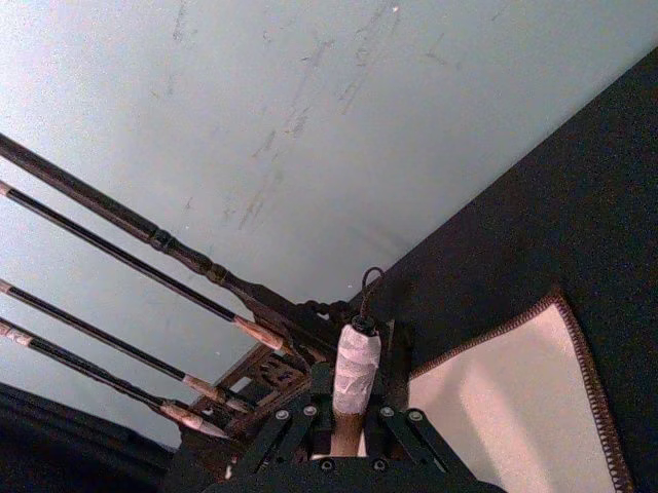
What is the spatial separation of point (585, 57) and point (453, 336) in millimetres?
220

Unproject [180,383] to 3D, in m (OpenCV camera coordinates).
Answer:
(-0.281, 0.263, 0.773)

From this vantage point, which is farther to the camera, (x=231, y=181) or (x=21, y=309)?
(x=21, y=309)

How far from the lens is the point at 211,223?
467 millimetres

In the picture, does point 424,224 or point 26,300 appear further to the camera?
point 424,224

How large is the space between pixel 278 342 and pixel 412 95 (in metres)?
0.220

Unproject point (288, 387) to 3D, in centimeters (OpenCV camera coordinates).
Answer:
(-3.3, 12.0, 34.4)

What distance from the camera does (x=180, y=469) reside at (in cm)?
79.0

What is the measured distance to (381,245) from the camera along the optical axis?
1.446ft

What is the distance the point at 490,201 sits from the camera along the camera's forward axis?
34.1 cm

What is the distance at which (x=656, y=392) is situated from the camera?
0.532 ft

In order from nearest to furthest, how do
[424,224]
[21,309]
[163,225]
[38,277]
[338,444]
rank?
[338,444] → [424,224] → [163,225] → [38,277] → [21,309]

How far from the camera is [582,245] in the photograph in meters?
0.233

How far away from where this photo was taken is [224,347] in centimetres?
64.6

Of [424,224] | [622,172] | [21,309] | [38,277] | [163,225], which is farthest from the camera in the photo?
[21,309]

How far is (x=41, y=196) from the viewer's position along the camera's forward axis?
490mm

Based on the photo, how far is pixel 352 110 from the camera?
344 mm

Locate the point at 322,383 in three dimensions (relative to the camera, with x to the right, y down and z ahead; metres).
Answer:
(-0.002, 0.050, 0.148)

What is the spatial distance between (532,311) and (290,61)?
10.10 inches

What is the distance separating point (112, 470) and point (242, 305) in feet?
2.375

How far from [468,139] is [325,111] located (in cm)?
12.4

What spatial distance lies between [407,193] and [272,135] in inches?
5.45

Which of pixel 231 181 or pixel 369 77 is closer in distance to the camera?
pixel 369 77
